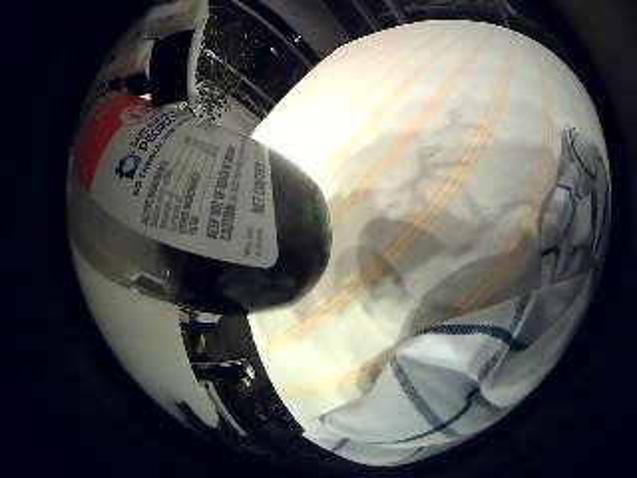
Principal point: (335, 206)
Is pixel [365, 78] at less than 19 inches from the camera? Write 1 for yes and 0 for no.

1

Check which of pixel [385, 309] and pixel [387, 74] is farther from the camera.

Pixel [387, 74].

What's the 3D distance pixel [385, 309] to pixel [365, 78]?

15.3 inches.

closer one? pixel [335, 251] / pixel [413, 311]

Pixel [413, 311].

